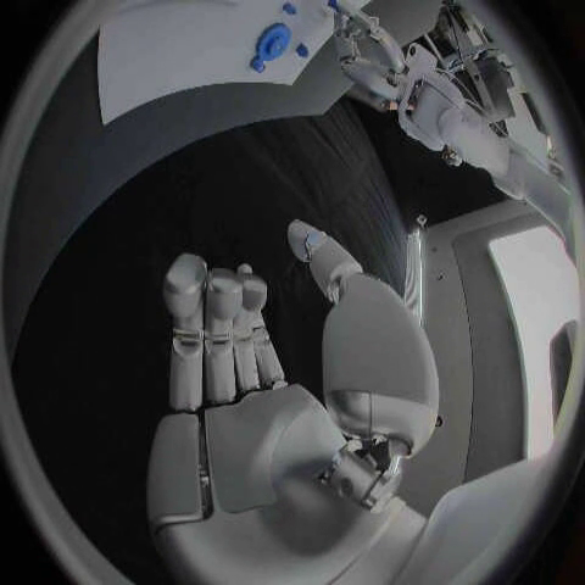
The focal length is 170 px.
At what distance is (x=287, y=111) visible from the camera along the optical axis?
1.326 ft

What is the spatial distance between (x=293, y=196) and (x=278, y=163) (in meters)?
0.164

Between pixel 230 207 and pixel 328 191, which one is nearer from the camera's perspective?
pixel 230 207

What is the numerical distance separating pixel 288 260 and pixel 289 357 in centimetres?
34.4

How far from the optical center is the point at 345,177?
4.038 ft

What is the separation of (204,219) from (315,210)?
2.068 ft

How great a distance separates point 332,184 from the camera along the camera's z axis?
1071 millimetres

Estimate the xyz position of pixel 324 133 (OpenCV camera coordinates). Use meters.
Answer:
(0.310, -1.062, 1.116)

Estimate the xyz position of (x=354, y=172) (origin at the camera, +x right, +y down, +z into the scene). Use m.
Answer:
(0.645, -0.930, 1.368)

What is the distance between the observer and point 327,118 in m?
1.187

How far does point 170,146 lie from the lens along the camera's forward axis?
0.207m

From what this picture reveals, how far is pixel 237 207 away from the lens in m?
0.600

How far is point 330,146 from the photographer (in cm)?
114.2

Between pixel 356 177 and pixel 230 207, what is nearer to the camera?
pixel 230 207

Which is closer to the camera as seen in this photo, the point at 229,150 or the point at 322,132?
the point at 229,150

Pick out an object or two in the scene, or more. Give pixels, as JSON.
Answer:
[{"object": "white task board", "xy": [170, 50]}]

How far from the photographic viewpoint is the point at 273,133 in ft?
2.491

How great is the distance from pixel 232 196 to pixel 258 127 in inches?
16.36
